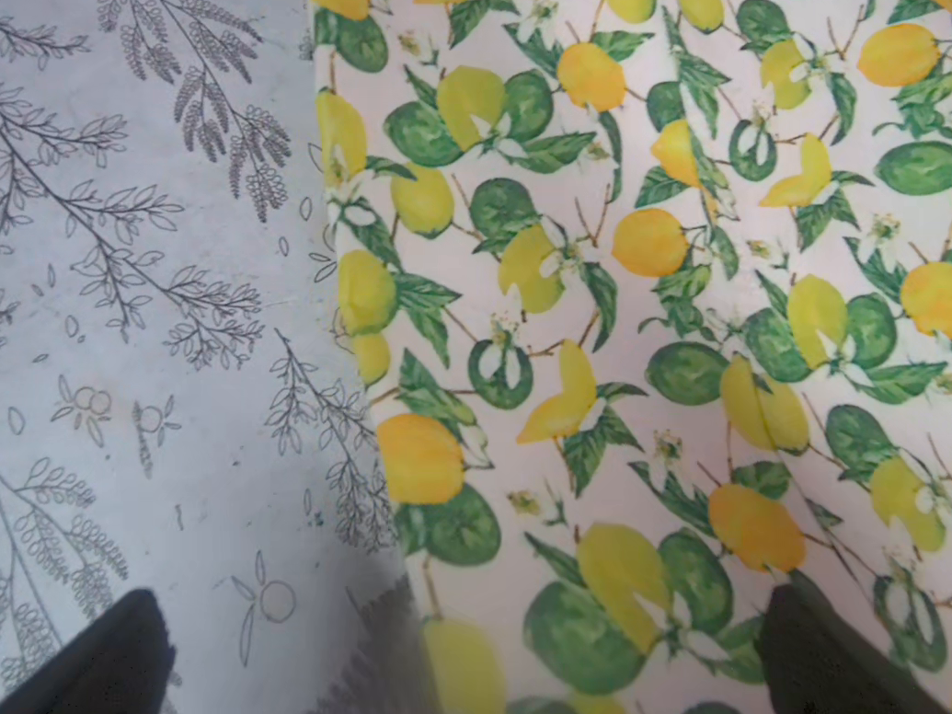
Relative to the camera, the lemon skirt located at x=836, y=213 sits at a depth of 19.4 centimeters.
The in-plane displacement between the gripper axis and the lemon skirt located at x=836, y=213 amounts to 11.5 centimeters to the right and 1.8 centimeters up.
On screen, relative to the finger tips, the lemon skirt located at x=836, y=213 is higher.
